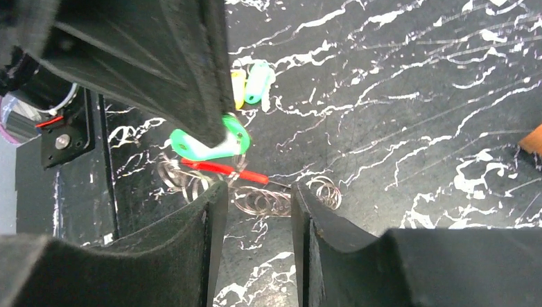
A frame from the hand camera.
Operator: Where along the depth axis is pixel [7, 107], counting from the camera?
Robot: I'd say 16.9 inches.
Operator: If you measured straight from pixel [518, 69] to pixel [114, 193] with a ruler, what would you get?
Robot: ~16.4 inches
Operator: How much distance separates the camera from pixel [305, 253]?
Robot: Around 3.7 inches.
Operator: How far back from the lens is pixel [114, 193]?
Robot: 12.9 inches.
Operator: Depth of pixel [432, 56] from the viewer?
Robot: Close to 11.3 inches.
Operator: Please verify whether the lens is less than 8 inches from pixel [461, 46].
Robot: no
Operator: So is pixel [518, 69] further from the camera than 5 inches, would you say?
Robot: yes
